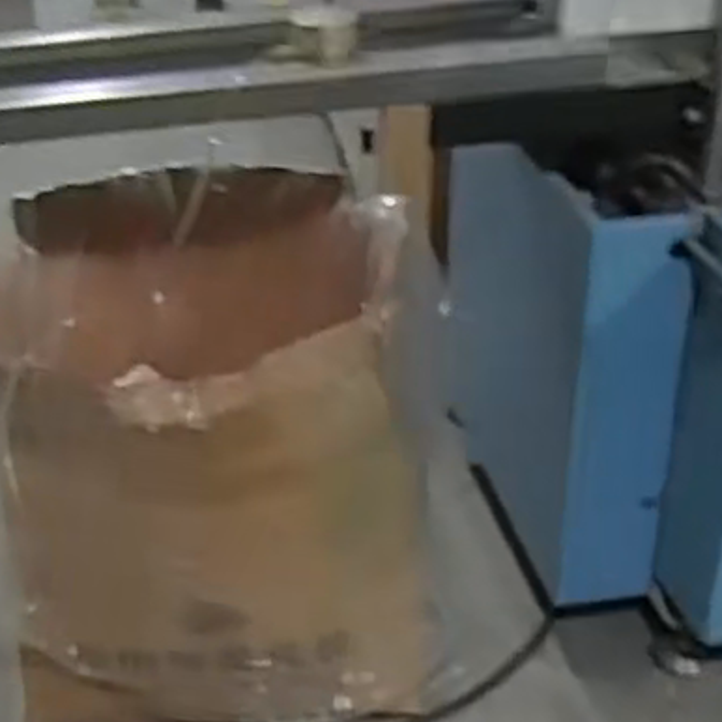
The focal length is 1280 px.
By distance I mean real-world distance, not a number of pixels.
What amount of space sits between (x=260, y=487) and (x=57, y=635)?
335 mm

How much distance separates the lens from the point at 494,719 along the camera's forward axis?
6.162ft

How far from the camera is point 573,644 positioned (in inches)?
78.76

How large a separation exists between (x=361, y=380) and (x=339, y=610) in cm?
36.4

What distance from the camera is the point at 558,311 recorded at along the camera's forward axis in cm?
176.2

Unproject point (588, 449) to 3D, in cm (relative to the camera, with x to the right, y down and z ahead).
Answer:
(31.3, 12.3, 180.9)

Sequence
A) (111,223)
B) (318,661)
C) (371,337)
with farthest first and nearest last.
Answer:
(111,223), (318,661), (371,337)

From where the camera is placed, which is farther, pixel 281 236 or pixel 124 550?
pixel 281 236

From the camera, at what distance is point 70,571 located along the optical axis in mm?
1640

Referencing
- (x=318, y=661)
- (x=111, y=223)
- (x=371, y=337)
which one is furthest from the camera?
(x=111, y=223)

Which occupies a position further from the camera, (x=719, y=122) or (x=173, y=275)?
(x=173, y=275)

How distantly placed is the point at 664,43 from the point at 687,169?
0.564 ft

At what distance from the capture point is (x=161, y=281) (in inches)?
79.31

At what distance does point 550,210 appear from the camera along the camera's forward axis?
1764mm

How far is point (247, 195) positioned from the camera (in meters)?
1.99

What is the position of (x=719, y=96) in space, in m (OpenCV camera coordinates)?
(0.451, -0.335, 1.653)

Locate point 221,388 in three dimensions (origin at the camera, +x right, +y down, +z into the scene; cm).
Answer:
(-16.4, 3.2, 149.4)

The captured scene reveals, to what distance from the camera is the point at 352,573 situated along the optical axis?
1.71m

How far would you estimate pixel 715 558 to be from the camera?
179.0 cm

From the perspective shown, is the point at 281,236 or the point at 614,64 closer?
the point at 614,64

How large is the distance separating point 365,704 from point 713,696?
57.0cm

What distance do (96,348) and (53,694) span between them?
1.755 feet

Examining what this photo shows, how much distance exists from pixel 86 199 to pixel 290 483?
60.5 cm
